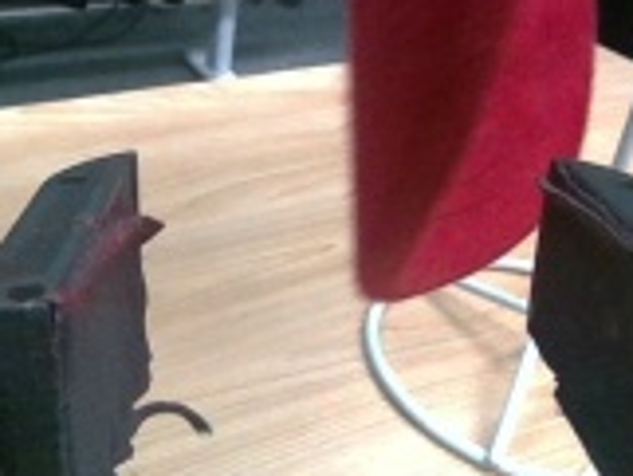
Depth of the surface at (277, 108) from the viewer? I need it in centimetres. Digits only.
52.9
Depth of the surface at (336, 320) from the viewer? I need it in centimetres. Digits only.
36.2
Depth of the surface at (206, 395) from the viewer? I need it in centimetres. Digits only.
31.4
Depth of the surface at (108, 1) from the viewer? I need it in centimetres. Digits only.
215.7
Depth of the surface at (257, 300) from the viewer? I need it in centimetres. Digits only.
36.4
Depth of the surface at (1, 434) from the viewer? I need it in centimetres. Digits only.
7.3
